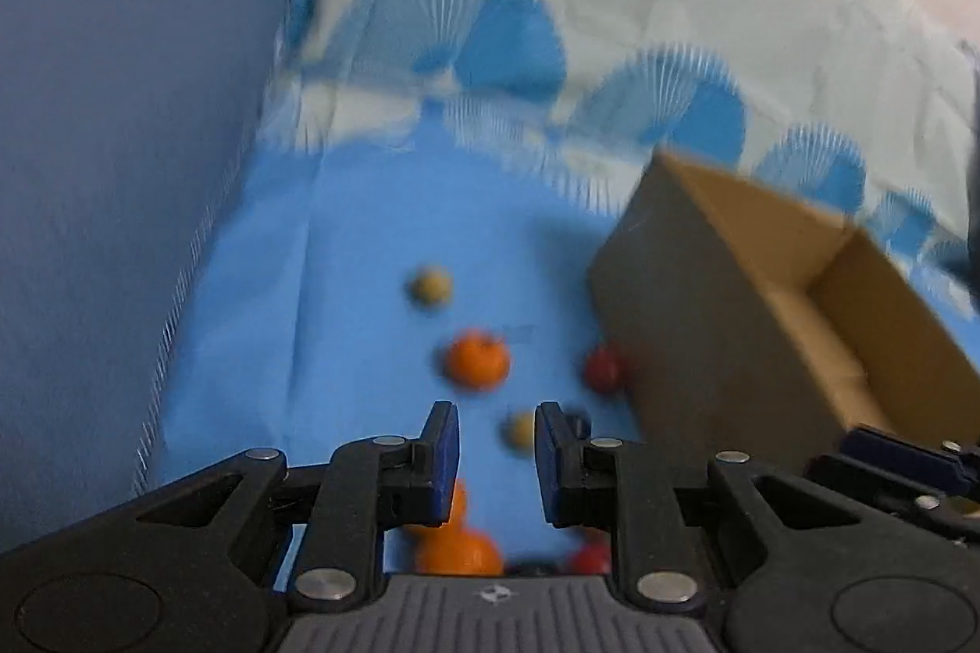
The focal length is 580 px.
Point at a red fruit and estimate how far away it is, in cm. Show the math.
Position in the image: (604, 368)
Edges: (584, 357), (624, 385)
Span in the image = √((624 - 584)² + (385 - 357)²) = 49 px
Actual span ≈ 3.5 cm
Depth = focal length · actual span / span in the image = 580 · 3.5 / 49 = 41.4 cm
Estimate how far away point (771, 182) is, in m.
0.817
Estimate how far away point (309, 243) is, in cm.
40.5
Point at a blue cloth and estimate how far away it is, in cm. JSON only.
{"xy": [360, 300], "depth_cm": 38.0}
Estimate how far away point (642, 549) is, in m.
0.067
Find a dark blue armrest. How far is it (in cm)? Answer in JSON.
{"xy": [48, 223], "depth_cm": 13.8}
